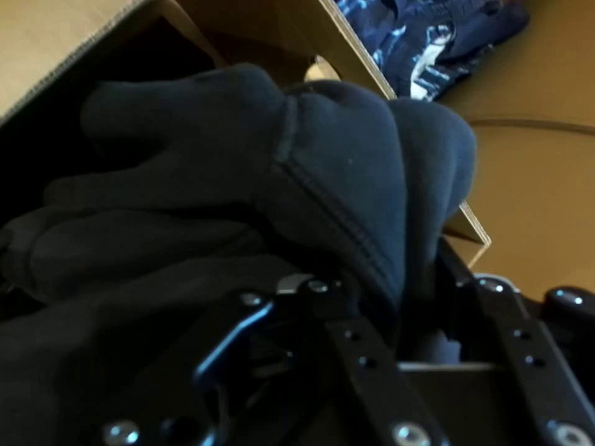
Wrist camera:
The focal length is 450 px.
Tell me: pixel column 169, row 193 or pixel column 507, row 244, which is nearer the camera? pixel column 169, row 193
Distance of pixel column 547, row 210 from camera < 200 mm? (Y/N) N
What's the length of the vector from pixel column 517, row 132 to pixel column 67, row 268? about 507 mm
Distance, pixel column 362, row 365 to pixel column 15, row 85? about 486 mm
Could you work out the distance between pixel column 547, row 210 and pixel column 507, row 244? about 51 mm
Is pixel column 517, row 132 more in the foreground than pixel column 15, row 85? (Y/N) N
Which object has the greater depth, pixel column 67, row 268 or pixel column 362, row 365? pixel column 67, row 268
